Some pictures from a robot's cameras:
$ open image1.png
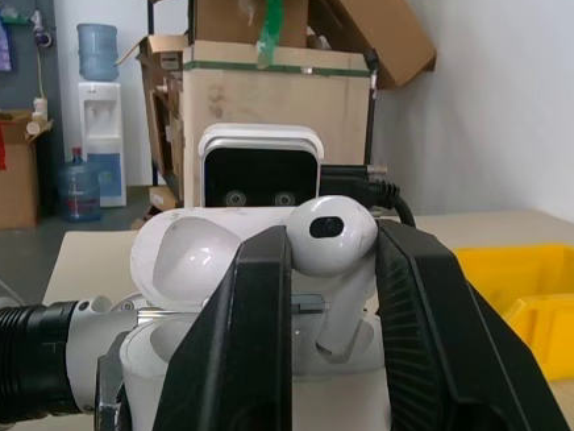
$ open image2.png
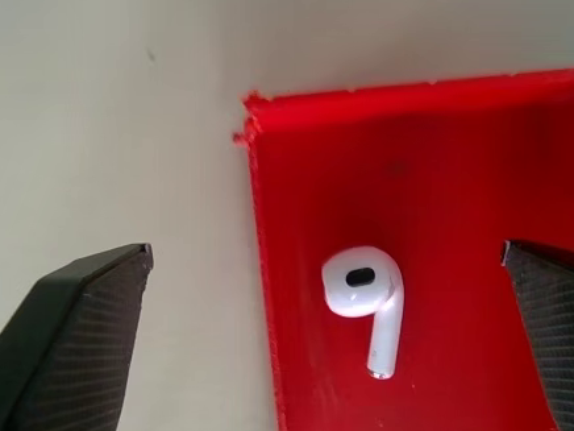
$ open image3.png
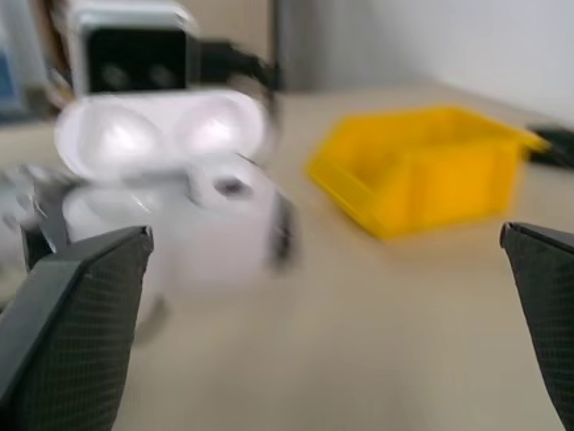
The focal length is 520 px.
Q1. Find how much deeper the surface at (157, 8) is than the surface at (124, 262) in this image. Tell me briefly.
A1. Something like 12.1 cm.

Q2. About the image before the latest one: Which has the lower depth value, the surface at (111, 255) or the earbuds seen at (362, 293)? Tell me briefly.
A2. The surface at (111, 255) is closer.

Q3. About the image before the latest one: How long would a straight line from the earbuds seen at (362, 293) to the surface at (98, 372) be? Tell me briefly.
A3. About 6.9 cm apart.

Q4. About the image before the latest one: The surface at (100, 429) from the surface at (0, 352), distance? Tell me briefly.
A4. ~2.1 cm

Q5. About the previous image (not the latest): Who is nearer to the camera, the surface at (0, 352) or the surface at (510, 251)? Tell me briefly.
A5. The surface at (0, 352) is nearer.

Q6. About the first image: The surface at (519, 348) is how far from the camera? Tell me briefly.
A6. Somewhere near 6.4 cm.

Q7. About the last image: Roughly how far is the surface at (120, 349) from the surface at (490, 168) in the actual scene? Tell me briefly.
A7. About 46.0 cm apart.

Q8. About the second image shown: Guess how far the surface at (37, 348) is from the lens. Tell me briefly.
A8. Estimated at 6.3 cm.

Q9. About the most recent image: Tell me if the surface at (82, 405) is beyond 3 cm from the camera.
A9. Yes

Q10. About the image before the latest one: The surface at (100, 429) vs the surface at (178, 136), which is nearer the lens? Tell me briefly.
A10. The surface at (100, 429), I think.

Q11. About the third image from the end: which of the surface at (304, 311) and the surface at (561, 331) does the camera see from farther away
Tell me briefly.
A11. The surface at (561, 331) lies farther out.

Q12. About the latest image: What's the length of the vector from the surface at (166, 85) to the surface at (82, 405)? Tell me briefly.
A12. Roughly 16.2 cm in a straight line.

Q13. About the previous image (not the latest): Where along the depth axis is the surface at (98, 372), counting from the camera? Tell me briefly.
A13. 7.6 cm, roughly.

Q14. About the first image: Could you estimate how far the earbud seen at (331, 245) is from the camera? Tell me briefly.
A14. 9.3 cm.

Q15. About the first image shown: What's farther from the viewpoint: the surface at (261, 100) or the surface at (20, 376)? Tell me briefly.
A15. The more distant is the surface at (261, 100).

